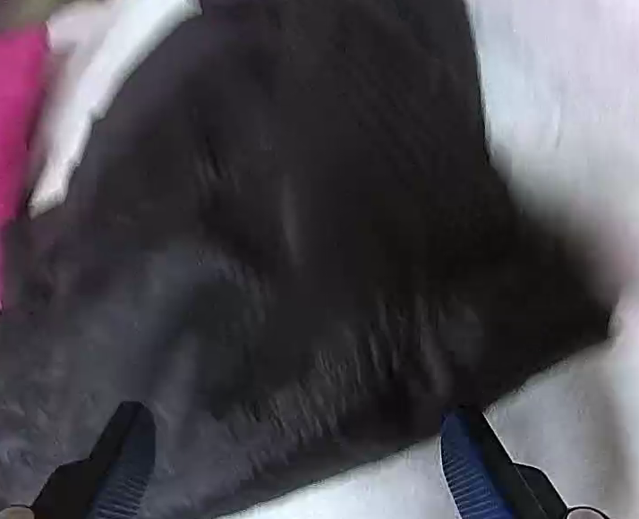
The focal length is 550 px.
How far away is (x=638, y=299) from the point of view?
190mm

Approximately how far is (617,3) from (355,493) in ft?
0.893

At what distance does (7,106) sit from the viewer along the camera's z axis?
0.575 meters

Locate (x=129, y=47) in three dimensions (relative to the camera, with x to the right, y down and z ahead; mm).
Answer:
(-227, -257, 602)

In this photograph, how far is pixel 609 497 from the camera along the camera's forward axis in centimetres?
17.5

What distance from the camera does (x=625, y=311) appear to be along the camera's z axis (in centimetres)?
19.2

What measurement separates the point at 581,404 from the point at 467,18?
20.5 centimetres

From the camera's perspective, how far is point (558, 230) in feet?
0.723

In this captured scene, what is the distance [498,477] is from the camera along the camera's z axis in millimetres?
89

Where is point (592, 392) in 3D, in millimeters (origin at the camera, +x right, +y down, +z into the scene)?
(108, 52, 193)

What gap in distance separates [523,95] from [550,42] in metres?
0.033

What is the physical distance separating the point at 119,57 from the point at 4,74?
164 millimetres

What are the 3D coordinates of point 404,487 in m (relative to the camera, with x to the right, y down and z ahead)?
(0.039, 0.103, 0.233)

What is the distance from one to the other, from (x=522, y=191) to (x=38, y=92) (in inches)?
22.83

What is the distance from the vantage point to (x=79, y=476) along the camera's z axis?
87 mm

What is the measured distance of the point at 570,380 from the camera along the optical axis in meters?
0.200

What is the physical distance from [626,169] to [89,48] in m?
0.723

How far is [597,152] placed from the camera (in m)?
0.215
